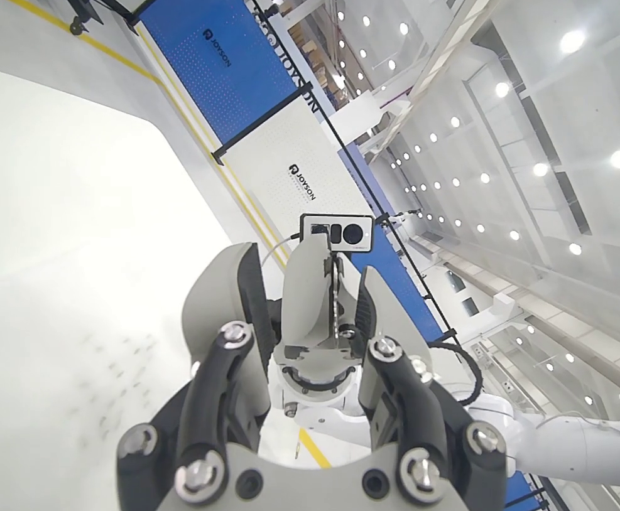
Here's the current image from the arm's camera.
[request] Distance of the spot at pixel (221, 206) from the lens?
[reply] Looks like 263.8 centimeters.
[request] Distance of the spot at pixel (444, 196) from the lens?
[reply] Looks like 743.7 centimeters.
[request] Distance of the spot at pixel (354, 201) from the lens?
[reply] Looks like 308.4 centimeters.
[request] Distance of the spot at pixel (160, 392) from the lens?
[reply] Looks like 27.8 centimeters.
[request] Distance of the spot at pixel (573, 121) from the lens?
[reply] Looks like 465.5 centimeters.
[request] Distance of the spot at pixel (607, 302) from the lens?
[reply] Looks like 515.0 centimeters.
